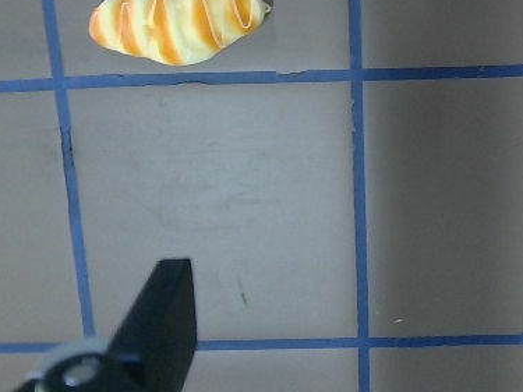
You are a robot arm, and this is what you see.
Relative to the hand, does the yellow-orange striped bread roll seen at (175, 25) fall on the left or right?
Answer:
left
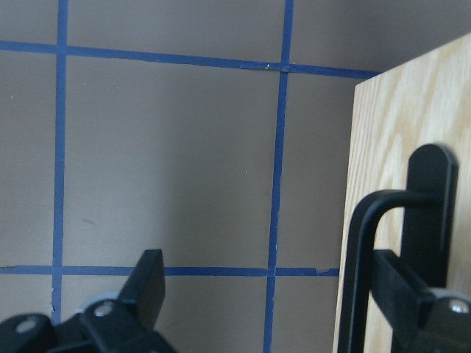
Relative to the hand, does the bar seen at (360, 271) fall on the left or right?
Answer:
right
